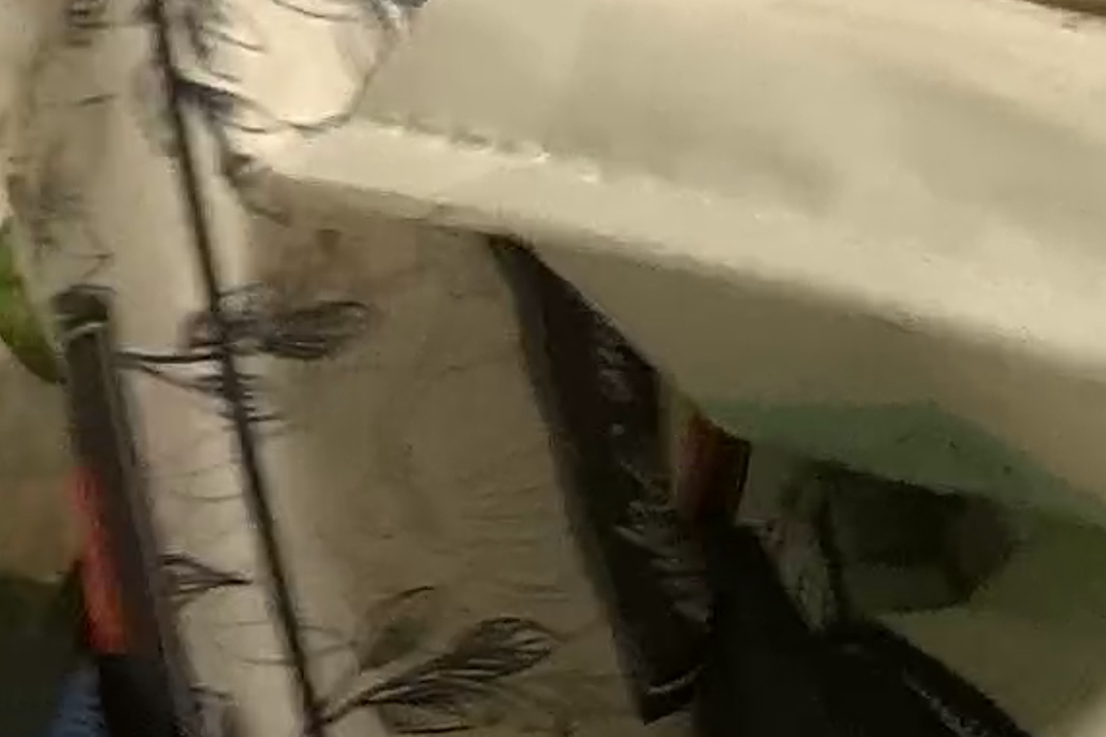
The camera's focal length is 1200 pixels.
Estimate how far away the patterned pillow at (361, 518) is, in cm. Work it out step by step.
Actual size ≈ 4.9 cm
Edge pixels: (89, 571), (661, 461)
Size in pixels = sqrt((661 - 89)^2 + (571 - 461)^2) = 582 px
Distance from the camera = focal length * actual size / size in pixels = 1200 * 4.9 / 582 = 10.1 cm
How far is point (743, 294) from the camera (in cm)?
8.1
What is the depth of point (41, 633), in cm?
9.5
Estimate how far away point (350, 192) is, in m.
0.092
